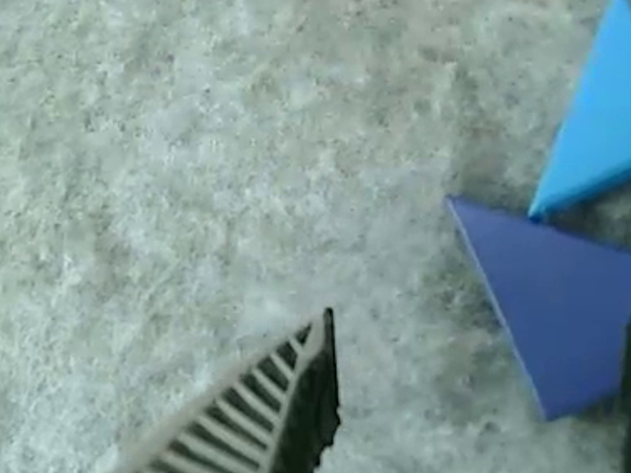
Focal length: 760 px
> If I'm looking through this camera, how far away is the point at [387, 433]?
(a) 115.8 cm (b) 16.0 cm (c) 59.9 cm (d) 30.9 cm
(b) 16.0 cm
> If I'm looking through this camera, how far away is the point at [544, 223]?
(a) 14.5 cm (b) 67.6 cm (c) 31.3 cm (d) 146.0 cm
(a) 14.5 cm
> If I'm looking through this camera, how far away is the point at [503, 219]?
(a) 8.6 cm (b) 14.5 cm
(b) 14.5 cm
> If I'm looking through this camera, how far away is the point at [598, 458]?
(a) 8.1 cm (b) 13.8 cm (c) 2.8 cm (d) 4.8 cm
(b) 13.8 cm
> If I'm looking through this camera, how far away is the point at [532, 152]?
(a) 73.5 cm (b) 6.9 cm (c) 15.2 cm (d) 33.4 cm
(c) 15.2 cm
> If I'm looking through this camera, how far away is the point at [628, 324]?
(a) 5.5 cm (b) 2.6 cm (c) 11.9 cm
(c) 11.9 cm
